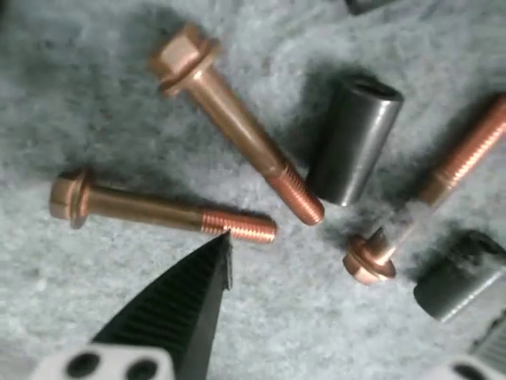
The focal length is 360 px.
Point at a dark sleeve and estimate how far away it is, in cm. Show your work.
Position in the image: (353, 141)
Endpoints: (324, 200), (376, 82)
Span in the image = √((376 − 324)² + (200 − 82)²) = 129 px
Actual span ≈ 3.6 cm
Distance from the camera = focal length × actual span ÷ span in the image = 360 × 3.6 ÷ 129 = 10.0 cm
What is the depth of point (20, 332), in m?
0.179
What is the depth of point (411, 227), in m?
0.119
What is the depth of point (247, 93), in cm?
10.3
